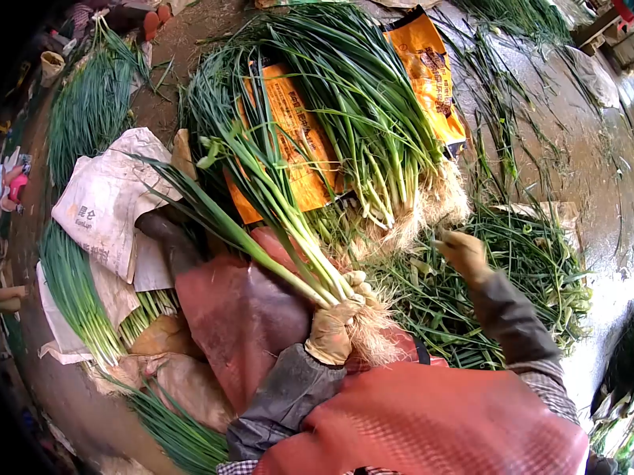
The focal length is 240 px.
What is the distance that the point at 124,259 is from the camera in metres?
0.586

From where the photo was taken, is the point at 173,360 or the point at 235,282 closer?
the point at 235,282

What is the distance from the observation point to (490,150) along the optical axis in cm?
70.4

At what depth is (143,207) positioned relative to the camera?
59.2 centimetres

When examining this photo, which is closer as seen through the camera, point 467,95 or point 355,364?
point 355,364

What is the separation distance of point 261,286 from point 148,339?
0.633 metres

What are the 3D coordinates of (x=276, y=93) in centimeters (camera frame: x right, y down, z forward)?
(-12.0, -38.4, 56.7)

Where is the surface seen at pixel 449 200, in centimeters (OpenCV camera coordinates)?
(34.8, -10.0, 57.1)

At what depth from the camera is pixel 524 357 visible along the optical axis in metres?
0.243

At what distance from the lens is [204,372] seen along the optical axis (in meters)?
0.626

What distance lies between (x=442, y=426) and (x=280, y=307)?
28.0 centimetres

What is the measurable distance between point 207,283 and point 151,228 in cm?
35.1

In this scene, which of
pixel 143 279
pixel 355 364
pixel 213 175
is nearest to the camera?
pixel 355 364

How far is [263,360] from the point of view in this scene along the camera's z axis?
1.181ft

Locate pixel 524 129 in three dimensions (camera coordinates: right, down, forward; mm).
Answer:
(882, -485, 693)

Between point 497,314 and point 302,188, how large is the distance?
49.0cm

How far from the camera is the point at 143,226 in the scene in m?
0.608

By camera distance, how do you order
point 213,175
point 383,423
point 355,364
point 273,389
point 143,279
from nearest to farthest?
point 383,423 < point 273,389 < point 355,364 < point 213,175 < point 143,279

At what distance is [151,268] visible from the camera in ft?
2.318

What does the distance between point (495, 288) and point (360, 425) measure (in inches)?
12.43

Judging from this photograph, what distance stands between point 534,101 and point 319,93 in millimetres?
1102

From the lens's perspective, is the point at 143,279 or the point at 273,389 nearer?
the point at 273,389

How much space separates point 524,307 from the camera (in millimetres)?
294
